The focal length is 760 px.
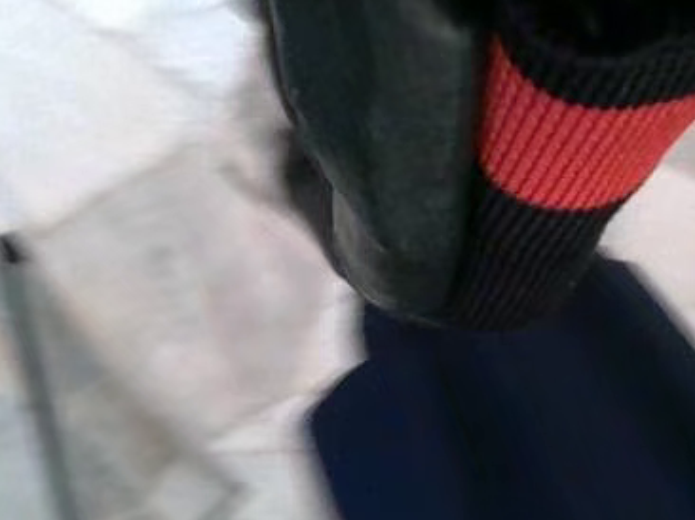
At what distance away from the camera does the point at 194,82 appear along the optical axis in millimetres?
730

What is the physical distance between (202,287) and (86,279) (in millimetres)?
115

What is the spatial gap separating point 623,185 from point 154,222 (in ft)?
2.527

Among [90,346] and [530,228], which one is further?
[90,346]

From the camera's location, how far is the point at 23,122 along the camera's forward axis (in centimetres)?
74.1

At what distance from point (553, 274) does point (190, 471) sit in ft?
3.115

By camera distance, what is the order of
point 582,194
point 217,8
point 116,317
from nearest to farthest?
point 582,194, point 217,8, point 116,317

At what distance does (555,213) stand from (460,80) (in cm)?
1.3

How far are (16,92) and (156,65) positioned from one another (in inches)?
4.89

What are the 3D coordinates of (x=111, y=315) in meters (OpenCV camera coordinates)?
(-0.249, 0.061, 0.849)

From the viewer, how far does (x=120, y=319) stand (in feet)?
2.794

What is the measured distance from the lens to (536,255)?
67mm

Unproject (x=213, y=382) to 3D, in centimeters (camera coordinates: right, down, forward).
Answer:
(-15.2, 14.2, 89.8)

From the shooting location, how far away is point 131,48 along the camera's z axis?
2.339ft

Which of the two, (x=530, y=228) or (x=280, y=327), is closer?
(x=530, y=228)

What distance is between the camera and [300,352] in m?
0.889

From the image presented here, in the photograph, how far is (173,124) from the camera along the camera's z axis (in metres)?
0.749

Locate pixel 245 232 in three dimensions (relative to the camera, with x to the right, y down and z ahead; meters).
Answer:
(-0.102, -0.027, 0.815)

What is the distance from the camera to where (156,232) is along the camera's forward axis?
0.806 meters

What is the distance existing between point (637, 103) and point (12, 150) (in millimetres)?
773

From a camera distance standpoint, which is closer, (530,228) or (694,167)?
(530,228)

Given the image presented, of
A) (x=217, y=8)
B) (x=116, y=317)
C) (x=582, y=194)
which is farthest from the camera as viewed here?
(x=116, y=317)

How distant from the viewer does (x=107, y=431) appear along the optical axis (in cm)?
91.6
